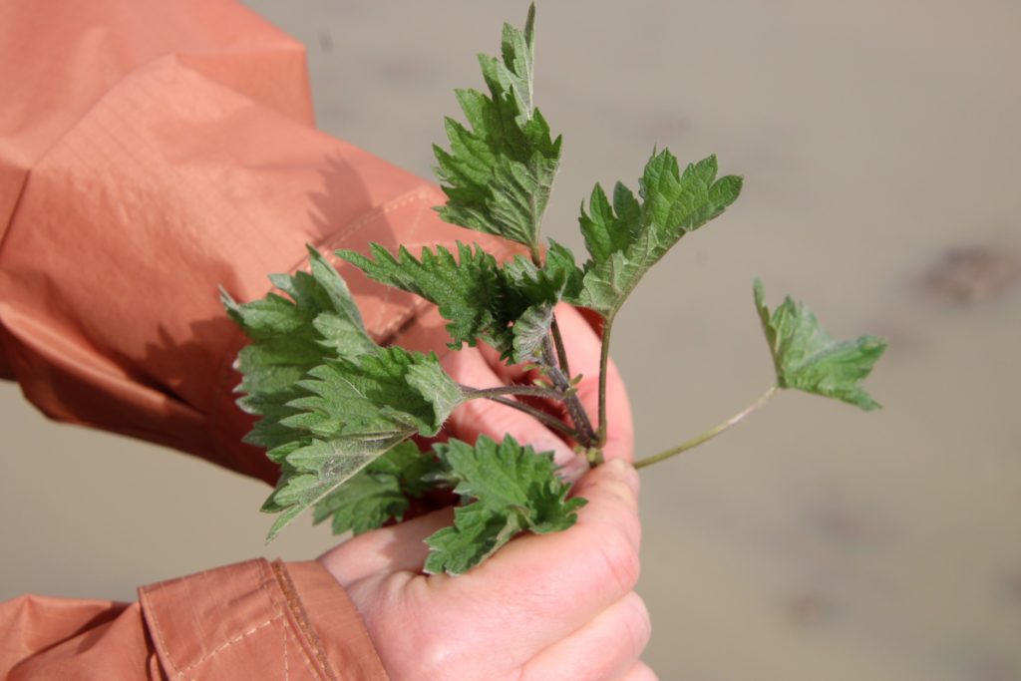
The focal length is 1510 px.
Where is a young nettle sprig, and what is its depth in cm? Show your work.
Position in the image: (499, 307)
Edge pixels: (268, 451), (738, 189)
Size in pixels = sqrt((738 - 268)**2 + (451 - 189)**2) = 538 px
Real size ~ 15.3 cm
Distance = focal length * real size / size in pixels = 1510 * 15.3 / 538 = 42.9 cm
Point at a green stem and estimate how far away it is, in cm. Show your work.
Position in the image: (708, 433)
Edge pixels: (636, 468), (778, 389)
Size in pixels = sqrt((778 - 636)**2 + (468 - 389)**2) = 162 px
Real size ~ 5.4 cm
Distance = focal length * real size / size in pixels = 1510 * 5.4 / 162 = 50.3 cm
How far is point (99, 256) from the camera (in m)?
0.581
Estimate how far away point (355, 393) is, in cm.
42.4
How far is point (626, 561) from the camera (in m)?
0.475
